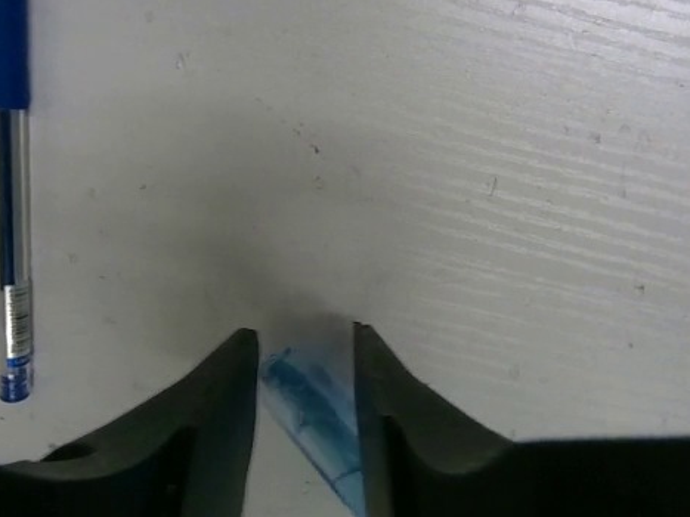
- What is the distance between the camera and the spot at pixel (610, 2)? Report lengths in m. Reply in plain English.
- In camera coordinates, the spot at pixel (610, 2) has a depth of 0.128 m.
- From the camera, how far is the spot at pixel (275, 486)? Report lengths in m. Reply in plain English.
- From the viewpoint of this photo, the spot at pixel (275, 486) is 0.171 m away.
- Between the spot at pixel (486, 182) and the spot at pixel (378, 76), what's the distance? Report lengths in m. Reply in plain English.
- The vector from the spot at pixel (486, 182) to the spot at pixel (378, 76) has a length of 0.036 m.
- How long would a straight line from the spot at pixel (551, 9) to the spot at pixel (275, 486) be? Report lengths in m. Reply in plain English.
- Straight-line distance, the spot at pixel (551, 9) to the spot at pixel (275, 486): 0.145 m.
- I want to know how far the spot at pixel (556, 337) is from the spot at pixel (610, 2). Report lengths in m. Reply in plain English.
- The spot at pixel (610, 2) lies at a distance from the spot at pixel (556, 337) of about 0.079 m.
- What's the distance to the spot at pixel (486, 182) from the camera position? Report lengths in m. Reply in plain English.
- The depth of the spot at pixel (486, 182) is 0.142 m.
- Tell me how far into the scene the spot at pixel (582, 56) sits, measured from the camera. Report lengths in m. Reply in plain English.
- Along the camera's viewing axis, the spot at pixel (582, 56) is 0.132 m out.
